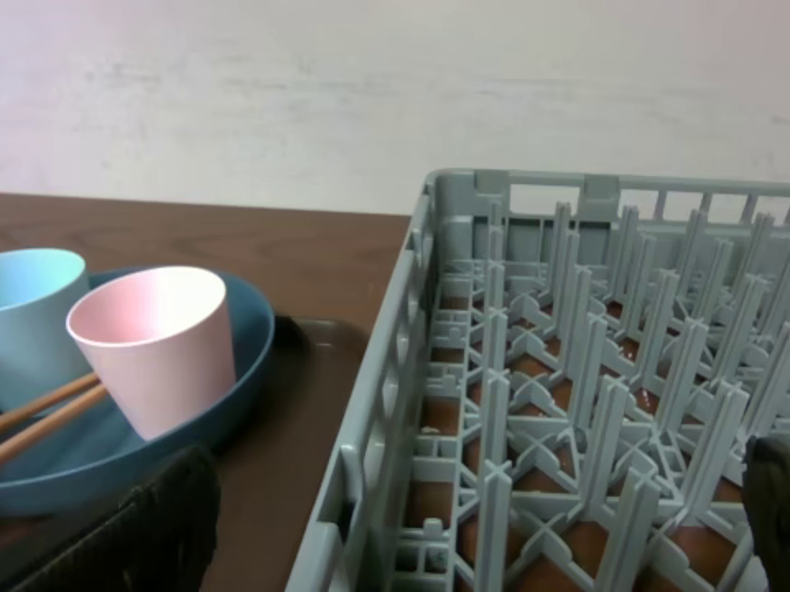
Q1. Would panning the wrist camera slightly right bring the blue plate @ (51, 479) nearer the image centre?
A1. No.

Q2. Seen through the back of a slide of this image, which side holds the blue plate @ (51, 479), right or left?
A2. Right.

